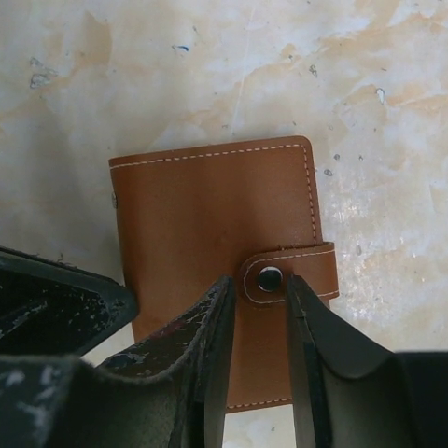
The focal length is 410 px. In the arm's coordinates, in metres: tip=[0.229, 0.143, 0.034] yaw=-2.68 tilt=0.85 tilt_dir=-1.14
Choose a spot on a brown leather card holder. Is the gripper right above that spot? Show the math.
Brown leather card holder: at (217, 203)
Going straight down, the gripper lands at: (261, 281)
Offset right in the picture ≈ -0.017 m
Offset up in the picture ≈ 0.029 m
Picture right, in the arm's axes = (cos(yaw), sin(yaw)) = (cos(-2.68), sin(-2.68)) = (-0.895, -0.445)
Picture up, in the arm's axes = (-sin(yaw), cos(yaw)) = (0.445, -0.895)
Move = offset right × picture right + offset up × picture up = -0.017 × (-0.895, -0.445) + 0.029 × (0.445, -0.895) = (0.028, -0.018) m
New position = tip + move = (0.229, 0.143) + (0.028, -0.018) = (0.257, 0.125) m
Distance to move = √(0.028² + (-0.018)²) = 0.033 m
Lined up (within 0.02 m)? 0.033 ≥ 0.02, so no
